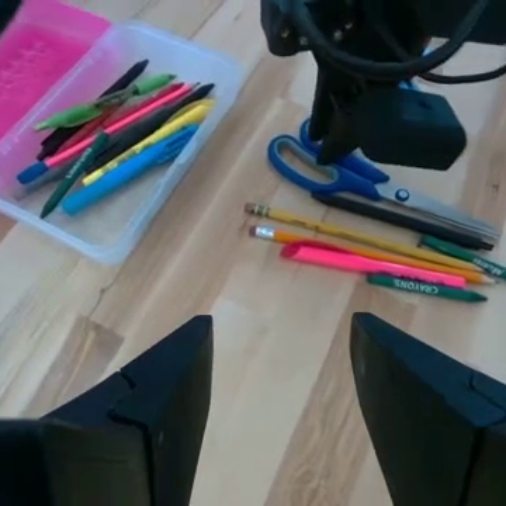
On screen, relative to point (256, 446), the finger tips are higher.
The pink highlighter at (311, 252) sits 24.0 centimeters from the gripper's fingertips.
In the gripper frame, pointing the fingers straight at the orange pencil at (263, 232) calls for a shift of 0.4 centimeters to the right and 4.9 centimeters down.
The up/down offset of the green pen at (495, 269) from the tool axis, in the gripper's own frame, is 7.0 centimeters down.
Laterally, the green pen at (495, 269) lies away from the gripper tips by 18.0 centimeters to the right.
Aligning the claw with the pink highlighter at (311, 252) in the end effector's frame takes 4.0 centimeters to the right and 5.8 centimeters down.
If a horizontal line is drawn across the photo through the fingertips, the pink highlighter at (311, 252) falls above it.
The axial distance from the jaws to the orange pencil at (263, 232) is 24.8 centimeters.
